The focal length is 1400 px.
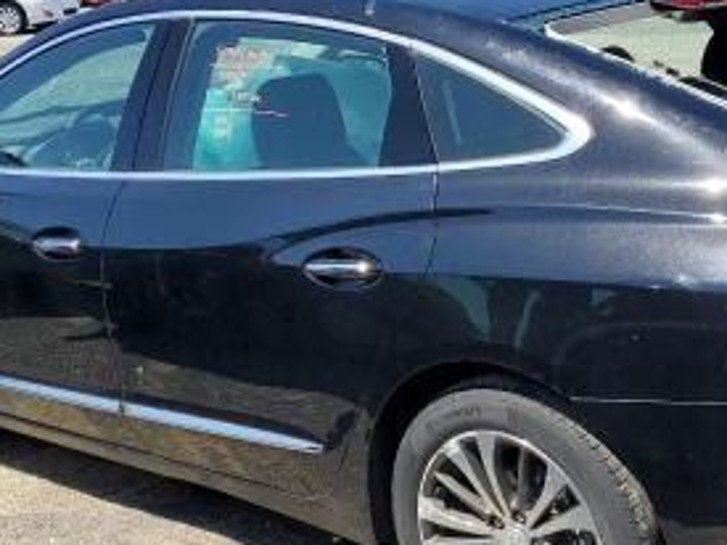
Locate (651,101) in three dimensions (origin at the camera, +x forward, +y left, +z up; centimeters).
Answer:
(297, -62, 37)

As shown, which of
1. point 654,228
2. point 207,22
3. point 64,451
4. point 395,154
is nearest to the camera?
point 654,228

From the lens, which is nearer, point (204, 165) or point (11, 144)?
point (204, 165)

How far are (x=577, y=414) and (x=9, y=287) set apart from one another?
2073 mm

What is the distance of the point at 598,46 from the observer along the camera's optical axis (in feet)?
10.6

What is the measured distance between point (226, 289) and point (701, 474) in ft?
4.51

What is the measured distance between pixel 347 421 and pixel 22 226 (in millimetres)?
1366

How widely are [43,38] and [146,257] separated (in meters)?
1.08

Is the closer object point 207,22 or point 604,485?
point 604,485

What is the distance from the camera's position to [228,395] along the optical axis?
3676 mm

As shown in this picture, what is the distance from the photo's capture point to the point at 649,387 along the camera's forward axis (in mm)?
2775

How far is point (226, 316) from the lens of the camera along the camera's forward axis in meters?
3.61

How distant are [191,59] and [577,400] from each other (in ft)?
5.31

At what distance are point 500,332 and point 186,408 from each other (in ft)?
3.82

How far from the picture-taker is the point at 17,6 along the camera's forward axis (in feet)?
91.7

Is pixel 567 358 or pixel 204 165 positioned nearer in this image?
pixel 567 358

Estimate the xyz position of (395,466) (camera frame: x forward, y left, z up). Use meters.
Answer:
(3.33, -0.08, -0.46)

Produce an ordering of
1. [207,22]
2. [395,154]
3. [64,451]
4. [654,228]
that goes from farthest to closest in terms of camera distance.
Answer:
[64,451], [207,22], [395,154], [654,228]

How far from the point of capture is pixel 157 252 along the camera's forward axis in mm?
3777

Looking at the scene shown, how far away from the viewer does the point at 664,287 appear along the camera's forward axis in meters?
2.75

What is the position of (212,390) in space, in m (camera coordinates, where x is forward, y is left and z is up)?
(3.72, 0.39, -0.31)

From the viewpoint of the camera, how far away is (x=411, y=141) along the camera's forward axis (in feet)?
10.9

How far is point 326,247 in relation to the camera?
132 inches
